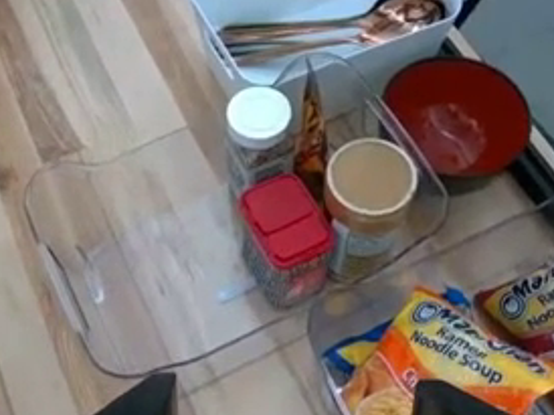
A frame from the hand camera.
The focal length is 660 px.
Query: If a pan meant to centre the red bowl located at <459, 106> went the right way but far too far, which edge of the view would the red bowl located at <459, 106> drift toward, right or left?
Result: Left.
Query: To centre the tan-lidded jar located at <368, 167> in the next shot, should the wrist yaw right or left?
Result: Right.
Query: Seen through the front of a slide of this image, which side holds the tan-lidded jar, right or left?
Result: Right.
